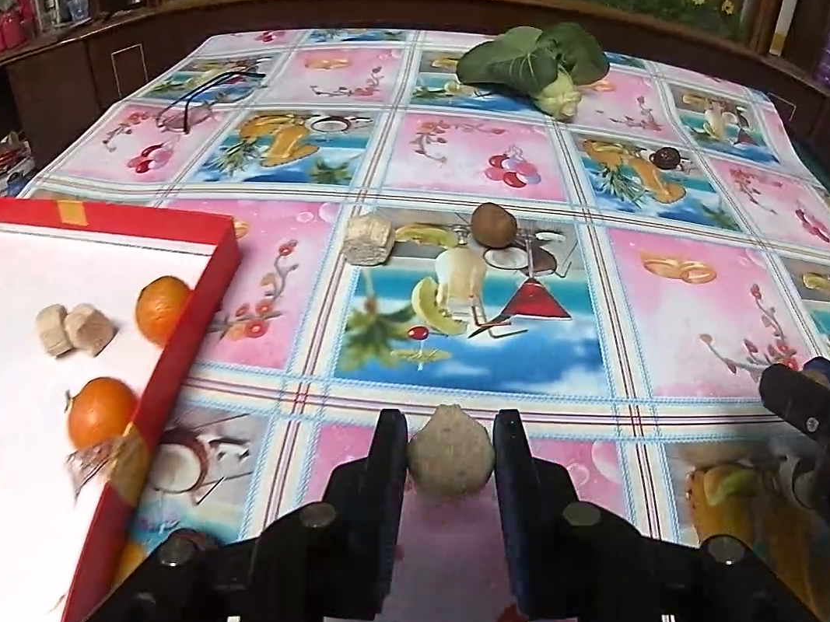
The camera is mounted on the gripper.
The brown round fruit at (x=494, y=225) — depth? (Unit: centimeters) ~25.4 cm
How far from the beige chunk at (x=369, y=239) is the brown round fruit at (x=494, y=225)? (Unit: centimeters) ~6.7 cm
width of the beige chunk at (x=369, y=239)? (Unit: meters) ~0.026 m
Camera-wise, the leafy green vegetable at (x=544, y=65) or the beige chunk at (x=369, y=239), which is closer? The beige chunk
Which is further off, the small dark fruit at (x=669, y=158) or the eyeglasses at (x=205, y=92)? The eyeglasses
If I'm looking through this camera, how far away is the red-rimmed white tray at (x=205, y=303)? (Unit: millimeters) ~204 mm
